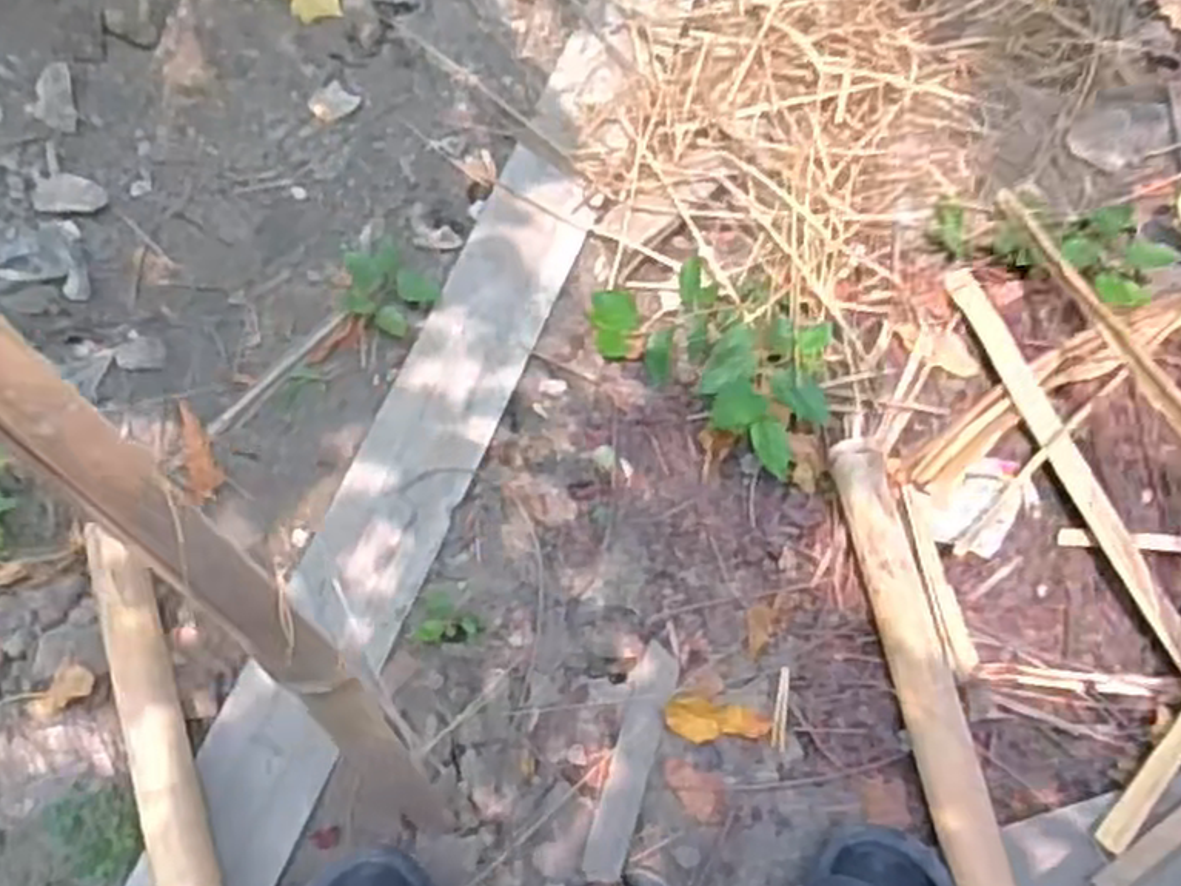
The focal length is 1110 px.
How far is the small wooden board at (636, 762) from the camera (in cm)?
95.2
